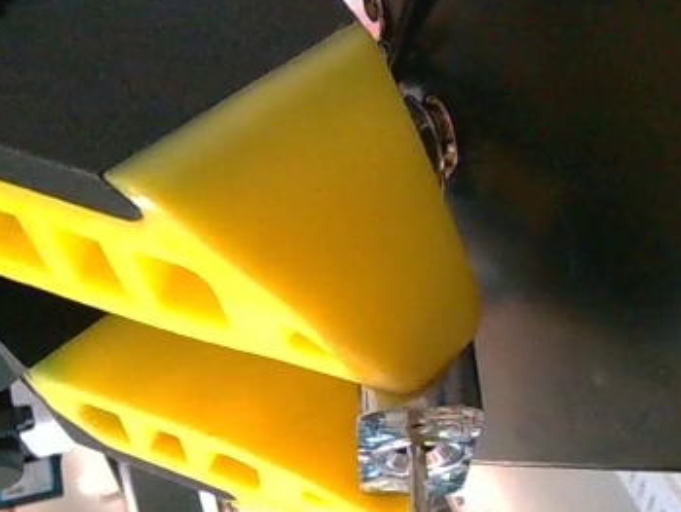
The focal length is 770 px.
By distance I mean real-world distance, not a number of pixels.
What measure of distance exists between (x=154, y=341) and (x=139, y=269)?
4.0 cm

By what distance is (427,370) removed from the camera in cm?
8.5

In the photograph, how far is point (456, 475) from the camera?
10.0 cm

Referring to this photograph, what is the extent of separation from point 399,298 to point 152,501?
1048 millimetres

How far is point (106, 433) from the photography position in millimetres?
131

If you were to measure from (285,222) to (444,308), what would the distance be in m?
0.021

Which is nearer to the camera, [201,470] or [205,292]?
[205,292]

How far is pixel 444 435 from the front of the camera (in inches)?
3.55

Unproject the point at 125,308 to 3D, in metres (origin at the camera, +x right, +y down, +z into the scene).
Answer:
(-0.026, 0.006, 0.095)

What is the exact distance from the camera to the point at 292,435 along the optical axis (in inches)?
4.43

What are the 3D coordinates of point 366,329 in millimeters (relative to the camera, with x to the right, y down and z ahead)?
(3, 8, 82)

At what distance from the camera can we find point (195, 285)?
0.296 feet

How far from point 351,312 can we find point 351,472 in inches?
1.48

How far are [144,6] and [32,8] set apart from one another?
13 millimetres

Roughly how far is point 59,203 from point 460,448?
2.11 inches

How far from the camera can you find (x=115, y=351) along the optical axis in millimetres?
124

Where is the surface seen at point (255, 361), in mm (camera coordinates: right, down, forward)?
(-13, 16, 120)

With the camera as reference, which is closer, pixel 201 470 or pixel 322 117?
pixel 322 117

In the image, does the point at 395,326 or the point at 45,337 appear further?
the point at 45,337

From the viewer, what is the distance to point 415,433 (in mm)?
90

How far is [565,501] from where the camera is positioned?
0.599 metres
